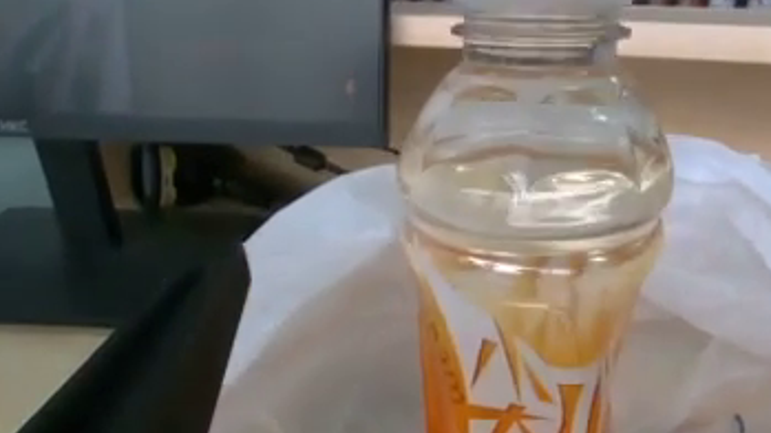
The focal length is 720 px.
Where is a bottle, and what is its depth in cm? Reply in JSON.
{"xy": [533, 164], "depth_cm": 14.3}
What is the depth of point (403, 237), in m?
0.167
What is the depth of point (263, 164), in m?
0.592
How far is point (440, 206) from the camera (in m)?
0.149
